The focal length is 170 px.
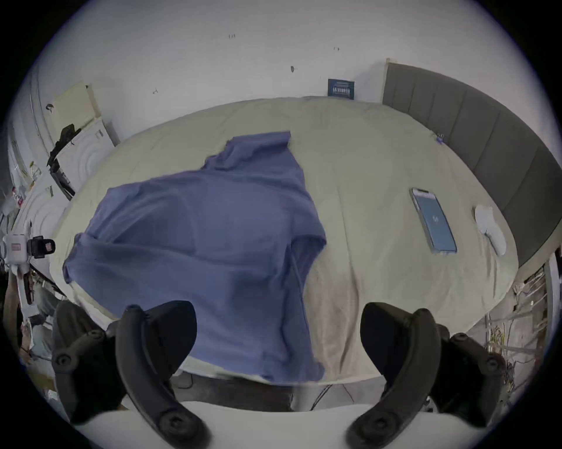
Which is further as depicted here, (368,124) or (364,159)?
(368,124)

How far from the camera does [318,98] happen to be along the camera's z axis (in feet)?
2.312

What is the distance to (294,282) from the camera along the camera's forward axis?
186 mm

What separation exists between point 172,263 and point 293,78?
1.117 meters

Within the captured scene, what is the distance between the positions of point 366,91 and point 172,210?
1.236 m

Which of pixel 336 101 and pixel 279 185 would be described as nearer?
pixel 279 185

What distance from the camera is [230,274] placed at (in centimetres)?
19.5

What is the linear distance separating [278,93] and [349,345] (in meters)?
1.179

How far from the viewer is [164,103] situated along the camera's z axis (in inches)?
31.04

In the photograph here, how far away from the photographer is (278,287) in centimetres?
18.6

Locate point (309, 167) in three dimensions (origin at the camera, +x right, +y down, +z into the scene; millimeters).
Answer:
(56, -112, 310)

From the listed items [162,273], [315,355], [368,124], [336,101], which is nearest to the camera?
[315,355]

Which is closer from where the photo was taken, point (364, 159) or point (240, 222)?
point (240, 222)

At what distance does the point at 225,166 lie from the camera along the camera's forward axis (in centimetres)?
32.2

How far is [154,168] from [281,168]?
38.6 cm

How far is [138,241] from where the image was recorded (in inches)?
9.08

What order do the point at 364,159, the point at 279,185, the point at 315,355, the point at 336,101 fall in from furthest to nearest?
the point at 336,101, the point at 364,159, the point at 279,185, the point at 315,355

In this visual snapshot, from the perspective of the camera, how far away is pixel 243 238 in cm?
22.4

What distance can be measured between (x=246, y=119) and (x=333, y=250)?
54.7cm

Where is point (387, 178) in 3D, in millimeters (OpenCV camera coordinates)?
(214, -93, 283)

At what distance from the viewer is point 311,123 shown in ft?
1.469

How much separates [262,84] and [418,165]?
972 millimetres

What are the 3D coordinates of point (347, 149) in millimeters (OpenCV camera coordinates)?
(154, -178, 345)
